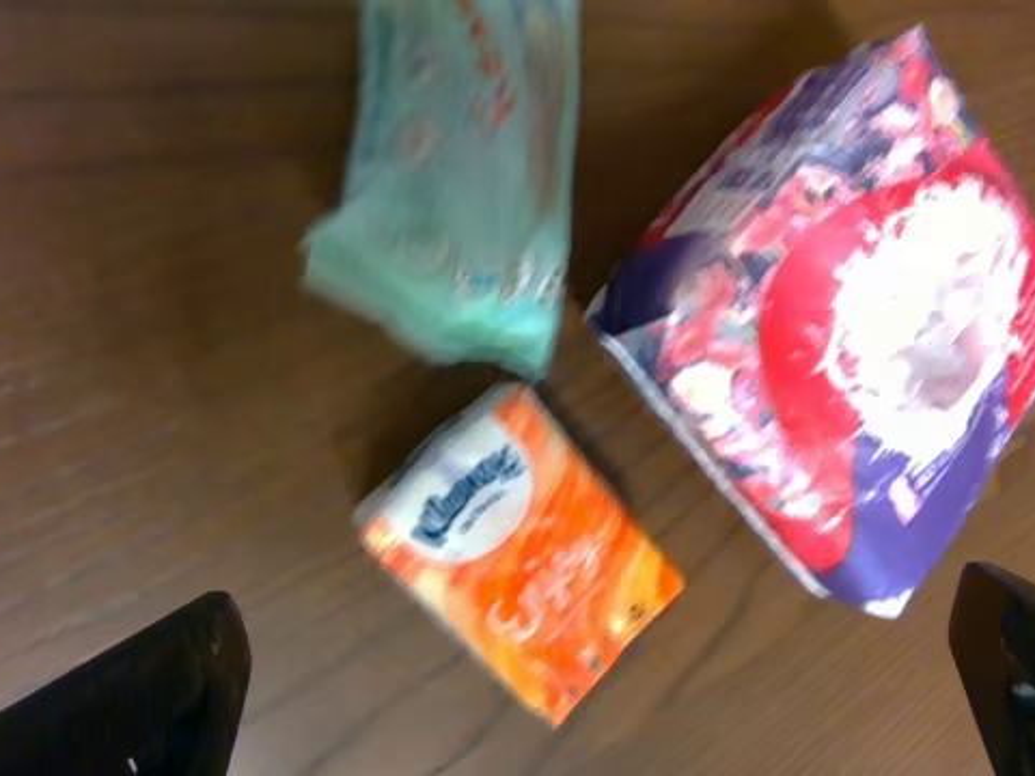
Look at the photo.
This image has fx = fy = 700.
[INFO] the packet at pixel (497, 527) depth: 16.7 cm
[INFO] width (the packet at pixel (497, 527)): 5.2 cm
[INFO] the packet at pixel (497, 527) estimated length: 7.3 cm
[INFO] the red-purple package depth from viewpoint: 17.5 cm
